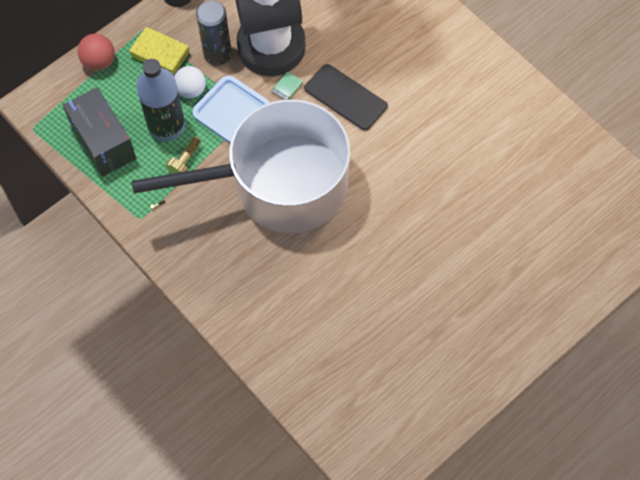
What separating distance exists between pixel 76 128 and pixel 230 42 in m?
0.33

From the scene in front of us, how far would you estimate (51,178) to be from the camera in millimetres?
3046

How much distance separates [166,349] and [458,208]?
108.4 cm

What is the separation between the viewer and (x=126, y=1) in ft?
8.98

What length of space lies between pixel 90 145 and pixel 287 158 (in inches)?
13.46

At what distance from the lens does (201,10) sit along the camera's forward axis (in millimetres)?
2157

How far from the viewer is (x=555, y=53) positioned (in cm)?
331.2

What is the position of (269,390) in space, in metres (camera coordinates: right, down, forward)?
(-0.082, 0.244, 1.999)

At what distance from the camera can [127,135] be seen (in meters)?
2.12

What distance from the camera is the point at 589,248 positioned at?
6.879 feet

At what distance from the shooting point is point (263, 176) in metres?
2.16

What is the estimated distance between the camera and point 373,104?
87.24 inches

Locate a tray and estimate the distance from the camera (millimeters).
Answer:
(227,107), 2224 millimeters

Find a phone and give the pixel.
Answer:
(346, 97)

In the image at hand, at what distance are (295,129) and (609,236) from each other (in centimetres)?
57.4

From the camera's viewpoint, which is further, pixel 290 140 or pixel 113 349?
pixel 113 349

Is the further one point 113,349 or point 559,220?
point 113,349

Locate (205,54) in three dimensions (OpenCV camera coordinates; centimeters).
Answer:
(-20.8, -33.7, 224.3)
